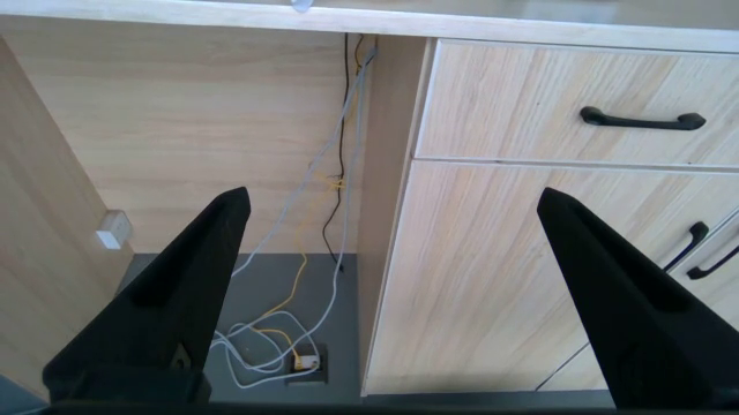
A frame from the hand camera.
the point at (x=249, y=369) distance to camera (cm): 106.6
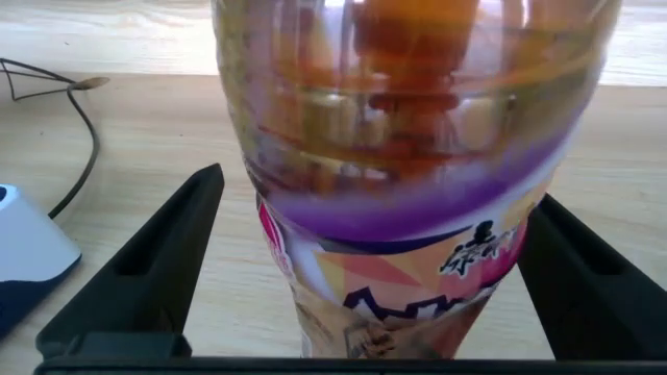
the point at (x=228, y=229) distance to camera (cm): 25.4
